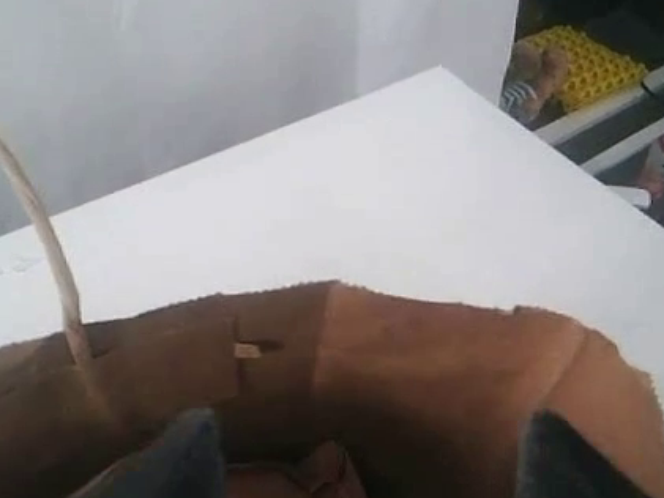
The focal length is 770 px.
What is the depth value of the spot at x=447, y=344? 9.1 in.
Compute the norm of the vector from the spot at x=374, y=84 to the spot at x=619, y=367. 25.8 in.
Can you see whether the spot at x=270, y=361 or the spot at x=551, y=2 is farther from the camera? The spot at x=551, y=2.
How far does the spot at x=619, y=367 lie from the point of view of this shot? 8.3 in.
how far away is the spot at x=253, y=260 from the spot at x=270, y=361 14.0 in.
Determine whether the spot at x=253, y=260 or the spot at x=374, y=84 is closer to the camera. The spot at x=253, y=260.
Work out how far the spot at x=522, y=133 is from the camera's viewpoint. 29.0 in.
